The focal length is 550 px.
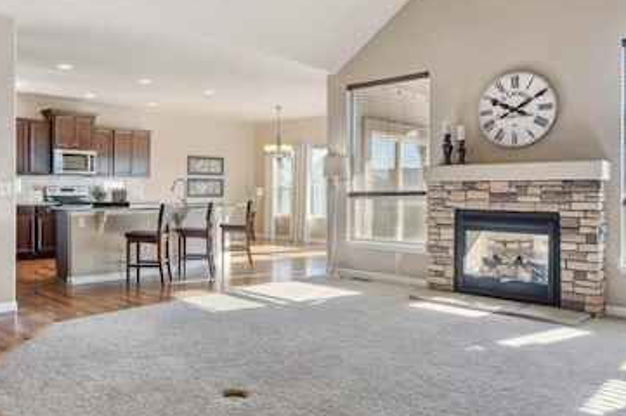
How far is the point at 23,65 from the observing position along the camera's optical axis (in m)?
6.65

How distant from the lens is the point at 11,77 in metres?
4.69

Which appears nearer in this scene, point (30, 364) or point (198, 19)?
point (30, 364)

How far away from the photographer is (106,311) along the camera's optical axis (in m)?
4.88

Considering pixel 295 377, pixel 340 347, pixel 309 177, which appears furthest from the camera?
pixel 309 177

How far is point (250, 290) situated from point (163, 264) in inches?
62.4

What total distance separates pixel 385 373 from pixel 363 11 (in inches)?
169

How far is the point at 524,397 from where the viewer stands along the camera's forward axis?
9.97 feet

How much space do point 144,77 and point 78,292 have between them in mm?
3288

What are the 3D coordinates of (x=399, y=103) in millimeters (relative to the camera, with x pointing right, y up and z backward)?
(1012, 1263, -6657)

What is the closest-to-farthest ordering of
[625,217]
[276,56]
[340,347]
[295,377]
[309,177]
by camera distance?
[295,377] → [340,347] → [625,217] → [276,56] → [309,177]

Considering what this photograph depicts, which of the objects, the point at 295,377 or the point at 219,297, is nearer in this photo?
the point at 295,377

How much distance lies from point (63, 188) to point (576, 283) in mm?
7877

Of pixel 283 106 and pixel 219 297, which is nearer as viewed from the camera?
pixel 219 297

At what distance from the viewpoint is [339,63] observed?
694 centimetres

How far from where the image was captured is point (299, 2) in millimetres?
5606

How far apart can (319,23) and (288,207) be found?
628 centimetres

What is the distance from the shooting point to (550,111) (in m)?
5.44

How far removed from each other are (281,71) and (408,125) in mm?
1887

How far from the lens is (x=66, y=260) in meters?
6.34

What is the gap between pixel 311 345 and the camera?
3.89 m

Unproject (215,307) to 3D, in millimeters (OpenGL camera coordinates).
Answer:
(-922, -929, -5066)

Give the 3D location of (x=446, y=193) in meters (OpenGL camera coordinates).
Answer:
(1.39, 0.16, -5.98)
